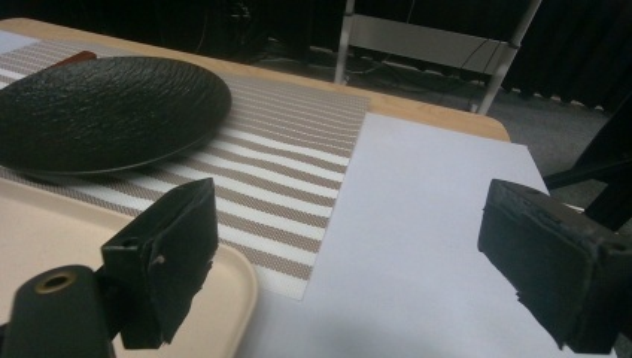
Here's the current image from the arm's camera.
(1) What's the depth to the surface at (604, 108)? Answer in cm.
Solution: approx. 185.6cm
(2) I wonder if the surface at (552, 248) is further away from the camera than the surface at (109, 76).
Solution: nope
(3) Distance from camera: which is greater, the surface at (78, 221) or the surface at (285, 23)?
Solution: the surface at (285, 23)
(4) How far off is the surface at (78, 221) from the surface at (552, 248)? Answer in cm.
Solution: approx. 26.4cm
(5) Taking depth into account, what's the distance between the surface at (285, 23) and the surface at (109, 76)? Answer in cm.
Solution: approx. 162.1cm
